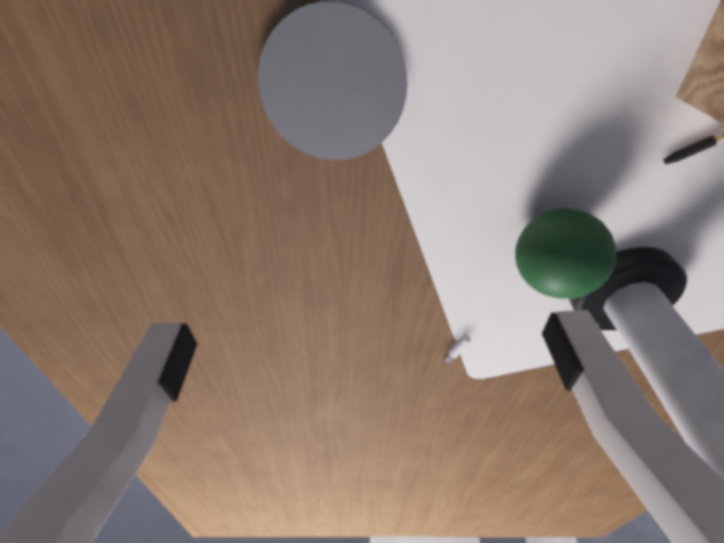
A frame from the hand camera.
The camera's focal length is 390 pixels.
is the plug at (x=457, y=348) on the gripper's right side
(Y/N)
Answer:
Y
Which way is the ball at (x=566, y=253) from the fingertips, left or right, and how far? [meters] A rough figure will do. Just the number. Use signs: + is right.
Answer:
+0.14
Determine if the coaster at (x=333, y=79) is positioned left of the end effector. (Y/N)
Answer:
Y
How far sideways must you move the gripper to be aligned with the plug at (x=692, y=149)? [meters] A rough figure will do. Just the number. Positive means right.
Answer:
+0.22
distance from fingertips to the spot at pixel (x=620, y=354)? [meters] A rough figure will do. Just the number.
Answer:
0.44
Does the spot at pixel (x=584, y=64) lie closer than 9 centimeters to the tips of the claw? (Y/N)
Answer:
N
